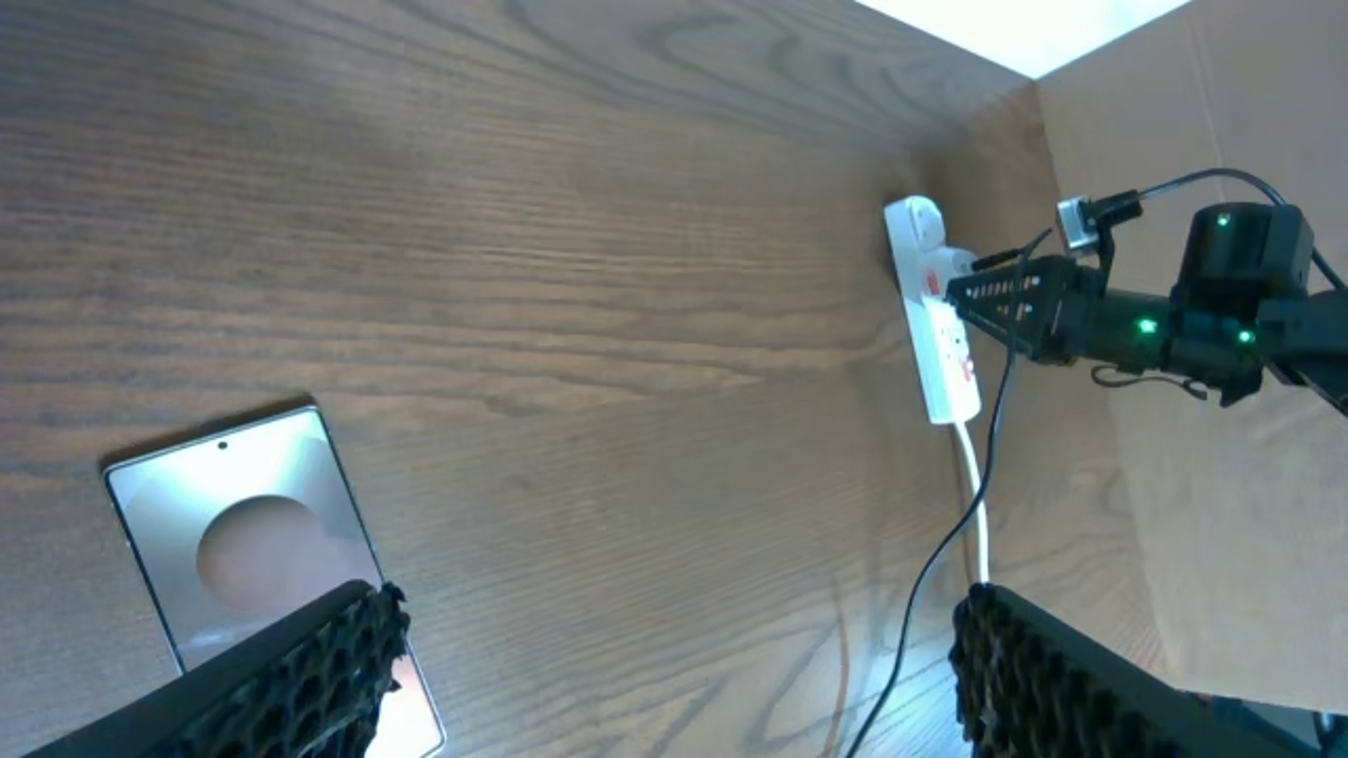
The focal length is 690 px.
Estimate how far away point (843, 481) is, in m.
0.526
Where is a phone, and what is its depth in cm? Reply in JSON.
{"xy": [232, 502], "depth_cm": 27.1}
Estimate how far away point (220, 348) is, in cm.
28.3
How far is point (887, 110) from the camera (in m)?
0.664
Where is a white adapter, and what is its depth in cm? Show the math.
Location: (929, 264)
Edges: (920, 196), (969, 418)
Apparent span = √((969 - 920)² + (418 - 196)²) = 227 px
True span ≈ 20.4 cm
Depth = focal length · true span / apparent span = 690 · 20.4 / 227 = 62.0 cm
